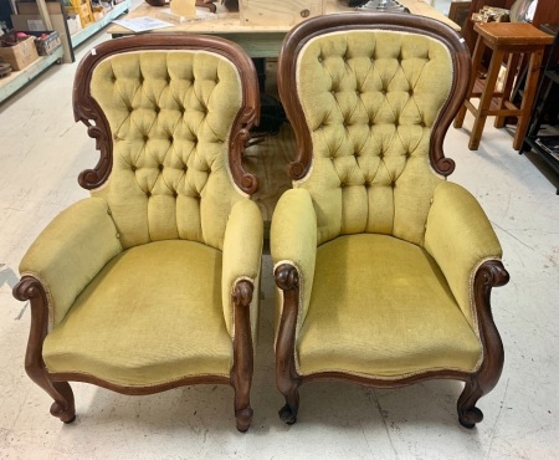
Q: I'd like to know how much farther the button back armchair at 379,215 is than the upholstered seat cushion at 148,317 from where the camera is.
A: approx. 0.30 m
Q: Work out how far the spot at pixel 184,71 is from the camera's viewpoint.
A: approx. 2.03 m
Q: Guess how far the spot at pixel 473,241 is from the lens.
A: approx. 1.85 m
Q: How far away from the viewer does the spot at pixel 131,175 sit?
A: approx. 2.11 m
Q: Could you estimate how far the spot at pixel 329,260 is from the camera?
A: approx. 2.06 m
